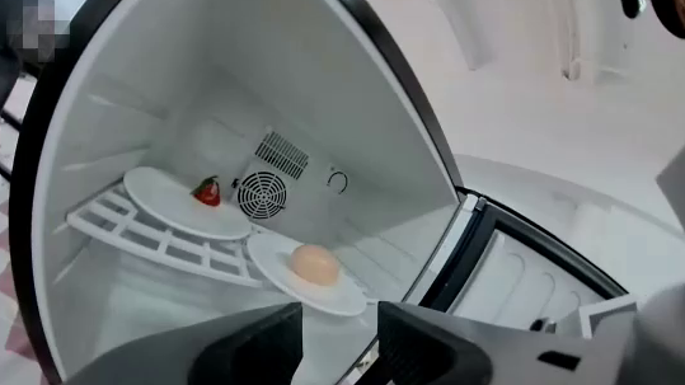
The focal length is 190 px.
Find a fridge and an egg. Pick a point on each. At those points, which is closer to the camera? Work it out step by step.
Fridge: at (228, 55), depth ≈ 16.2 cm
Egg: at (311, 263), depth ≈ 19.7 cm
Compare the depths: 16.2 < 19.7
Answer: fridge
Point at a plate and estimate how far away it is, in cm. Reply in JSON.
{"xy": [205, 217], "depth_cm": 18.3}
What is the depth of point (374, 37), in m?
0.100
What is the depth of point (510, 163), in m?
1.395
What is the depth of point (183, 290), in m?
0.270
